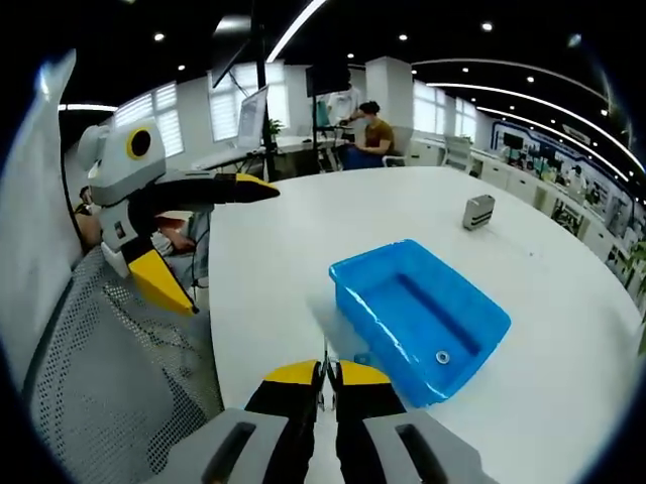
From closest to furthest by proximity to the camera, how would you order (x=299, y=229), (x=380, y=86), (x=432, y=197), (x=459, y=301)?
(x=459, y=301)
(x=299, y=229)
(x=432, y=197)
(x=380, y=86)

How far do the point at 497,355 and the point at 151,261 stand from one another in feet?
1.04

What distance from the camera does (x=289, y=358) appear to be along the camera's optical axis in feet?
0.62

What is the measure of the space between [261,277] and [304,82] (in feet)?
14.86

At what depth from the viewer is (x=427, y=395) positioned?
118 mm

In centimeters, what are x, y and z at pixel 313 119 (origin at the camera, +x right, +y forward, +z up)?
(-10.5, 154.9, 118.7)

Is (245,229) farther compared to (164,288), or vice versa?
(245,229)

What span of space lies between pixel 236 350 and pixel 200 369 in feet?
0.18

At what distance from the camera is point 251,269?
0.30 m

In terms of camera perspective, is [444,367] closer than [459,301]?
Yes

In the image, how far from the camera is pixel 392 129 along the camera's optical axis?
5.788ft

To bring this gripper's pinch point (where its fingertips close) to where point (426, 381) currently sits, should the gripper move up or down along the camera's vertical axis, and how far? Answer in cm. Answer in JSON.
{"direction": "down", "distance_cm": 2.3}

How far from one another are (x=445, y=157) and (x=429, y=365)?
313.7 centimetres

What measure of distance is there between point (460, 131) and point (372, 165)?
5.41 meters

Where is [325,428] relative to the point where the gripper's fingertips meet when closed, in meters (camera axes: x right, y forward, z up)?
(-0.004, 0.007, -0.076)

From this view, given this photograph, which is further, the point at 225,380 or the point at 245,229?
the point at 245,229

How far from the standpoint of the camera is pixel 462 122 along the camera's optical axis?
4469 mm

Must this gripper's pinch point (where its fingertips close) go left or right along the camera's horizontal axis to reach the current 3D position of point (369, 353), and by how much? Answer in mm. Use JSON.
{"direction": "right", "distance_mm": 39}

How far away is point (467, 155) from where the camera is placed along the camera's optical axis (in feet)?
6.75

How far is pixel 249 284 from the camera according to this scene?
0.903 feet

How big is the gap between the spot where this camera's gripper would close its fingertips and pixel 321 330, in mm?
92

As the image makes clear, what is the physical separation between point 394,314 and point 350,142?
7.408 feet

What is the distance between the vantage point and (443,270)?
21.3 cm

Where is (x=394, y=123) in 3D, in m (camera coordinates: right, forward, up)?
(1.247, 3.180, 2.449)

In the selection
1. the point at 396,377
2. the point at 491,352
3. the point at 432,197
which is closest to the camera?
the point at 491,352

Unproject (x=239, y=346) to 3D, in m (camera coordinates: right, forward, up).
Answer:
(-0.090, 0.198, -0.093)

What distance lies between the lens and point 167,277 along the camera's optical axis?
0.296ft
